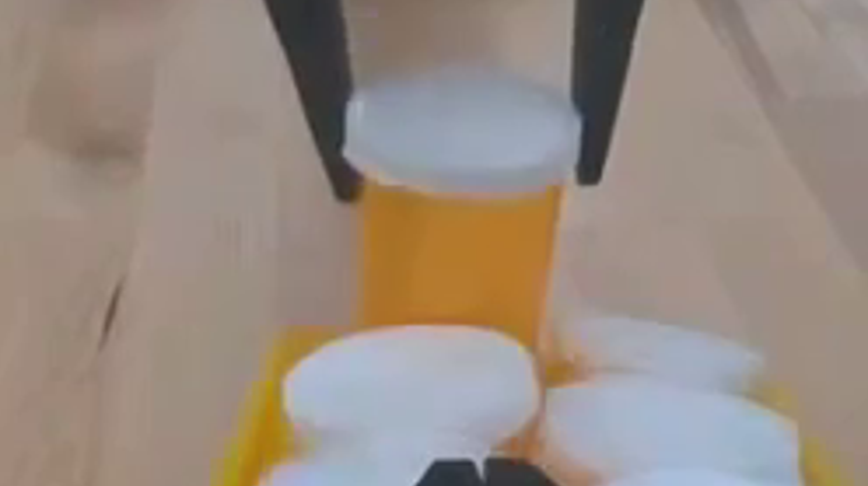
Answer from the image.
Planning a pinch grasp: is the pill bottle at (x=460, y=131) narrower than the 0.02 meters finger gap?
No
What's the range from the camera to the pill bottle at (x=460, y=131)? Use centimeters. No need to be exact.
About 22 centimeters from the camera.
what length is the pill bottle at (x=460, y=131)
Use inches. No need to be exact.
2 inches end to end.
